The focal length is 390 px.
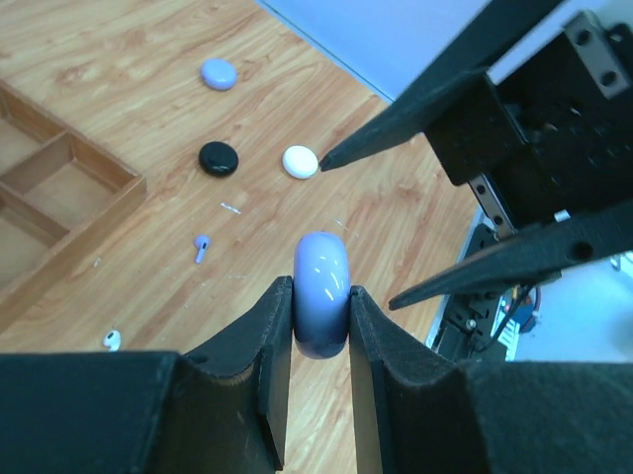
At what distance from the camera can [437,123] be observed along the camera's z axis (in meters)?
0.218

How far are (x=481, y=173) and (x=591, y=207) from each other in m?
0.055

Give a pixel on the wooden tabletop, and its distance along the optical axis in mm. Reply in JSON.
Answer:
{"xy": [149, 118], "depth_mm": 486}

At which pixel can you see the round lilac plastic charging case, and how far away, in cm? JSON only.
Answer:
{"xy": [321, 265], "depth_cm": 13.3}

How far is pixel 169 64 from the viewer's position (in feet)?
1.774

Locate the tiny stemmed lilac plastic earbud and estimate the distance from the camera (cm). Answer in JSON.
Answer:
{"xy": [200, 248], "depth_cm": 42.7}

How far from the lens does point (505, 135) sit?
189 mm

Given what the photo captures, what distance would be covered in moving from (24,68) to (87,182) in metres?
0.175

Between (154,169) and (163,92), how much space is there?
0.129 meters

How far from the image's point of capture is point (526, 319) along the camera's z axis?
0.570m

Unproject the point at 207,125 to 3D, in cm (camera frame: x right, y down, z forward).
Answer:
(-15.5, -15.4, 51.5)

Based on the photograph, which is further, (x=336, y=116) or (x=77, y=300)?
(x=336, y=116)

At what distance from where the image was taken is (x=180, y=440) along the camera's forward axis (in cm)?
4.2

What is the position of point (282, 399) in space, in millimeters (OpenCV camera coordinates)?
(-11, 44, 107)

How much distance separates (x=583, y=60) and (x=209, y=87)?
49.6 cm

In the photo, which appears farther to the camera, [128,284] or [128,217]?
[128,217]

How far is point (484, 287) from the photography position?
0.647 feet

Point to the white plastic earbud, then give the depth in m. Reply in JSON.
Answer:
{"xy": [112, 341], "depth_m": 0.351}

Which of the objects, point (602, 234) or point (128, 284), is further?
point (128, 284)

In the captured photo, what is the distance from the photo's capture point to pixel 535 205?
20.5 centimetres

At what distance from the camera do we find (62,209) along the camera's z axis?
391mm
